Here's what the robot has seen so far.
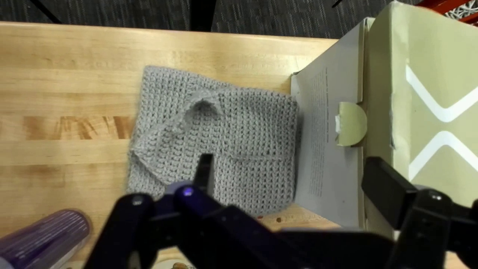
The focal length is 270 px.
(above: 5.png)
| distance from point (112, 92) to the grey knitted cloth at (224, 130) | 14 cm. |
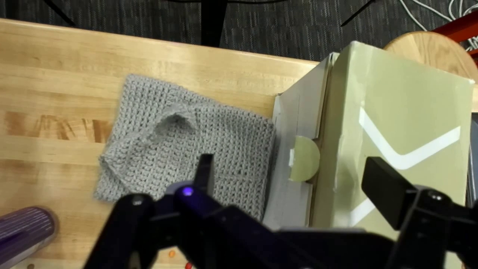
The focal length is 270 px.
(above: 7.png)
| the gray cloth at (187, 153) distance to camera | 31 cm. |
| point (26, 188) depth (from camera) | 31 cm. |
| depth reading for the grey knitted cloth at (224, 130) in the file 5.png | 31 cm. |
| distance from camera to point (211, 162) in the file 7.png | 14 cm. |
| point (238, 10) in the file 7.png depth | 129 cm. |
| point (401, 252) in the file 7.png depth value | 8 cm. |
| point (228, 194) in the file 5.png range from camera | 31 cm. |
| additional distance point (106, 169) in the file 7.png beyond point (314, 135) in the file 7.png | 11 cm. |
